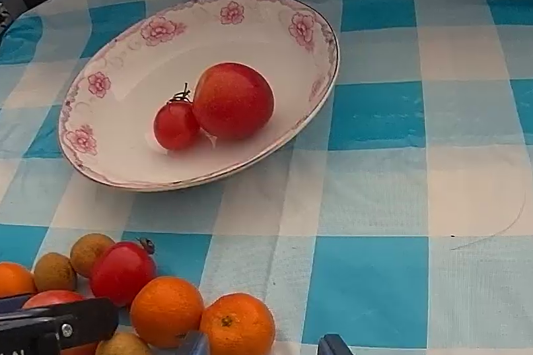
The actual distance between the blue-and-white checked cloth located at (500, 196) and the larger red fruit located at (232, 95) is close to 15.3cm.
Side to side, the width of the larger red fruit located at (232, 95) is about 4.5cm.
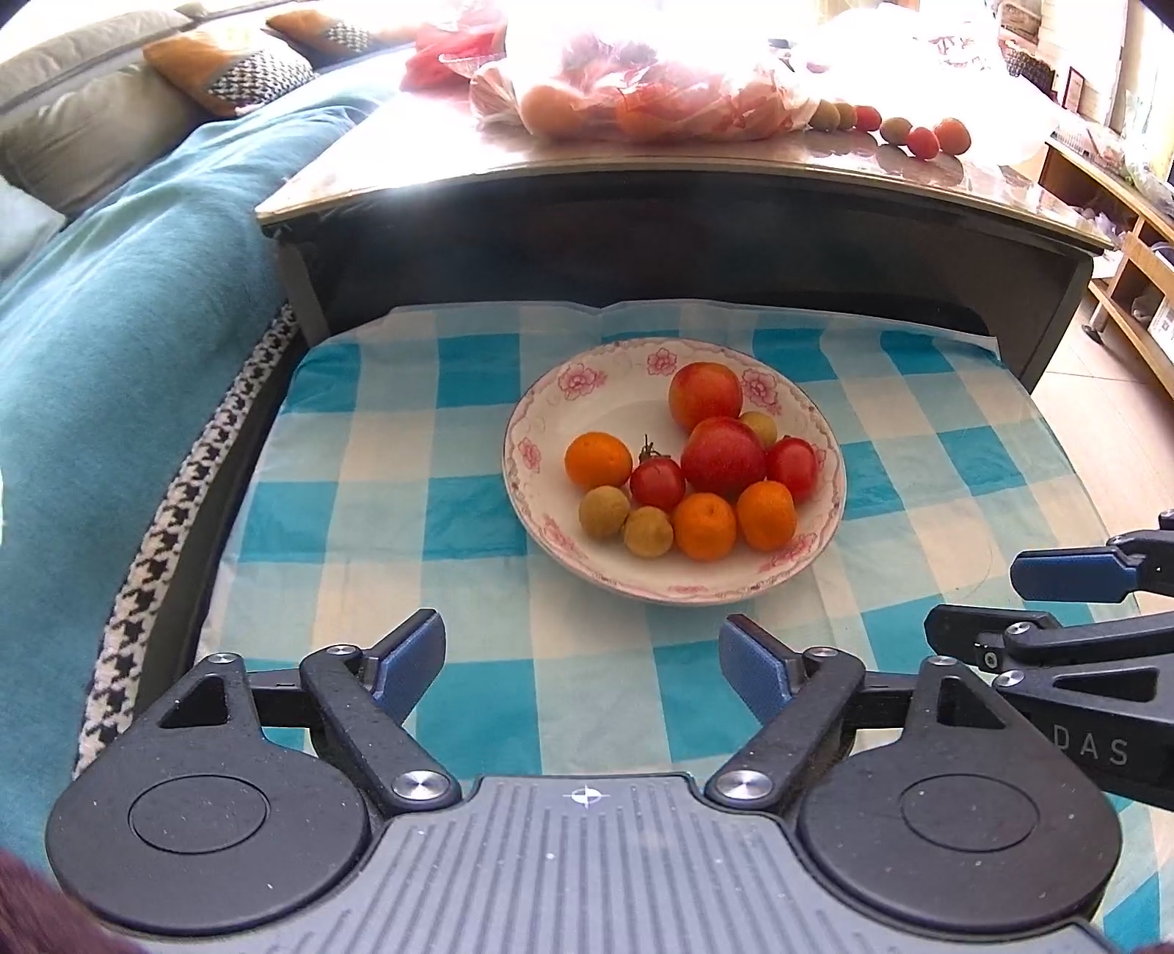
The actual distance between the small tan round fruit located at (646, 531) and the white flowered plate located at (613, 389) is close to 11.4cm.
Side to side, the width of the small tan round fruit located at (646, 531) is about 2.4cm.
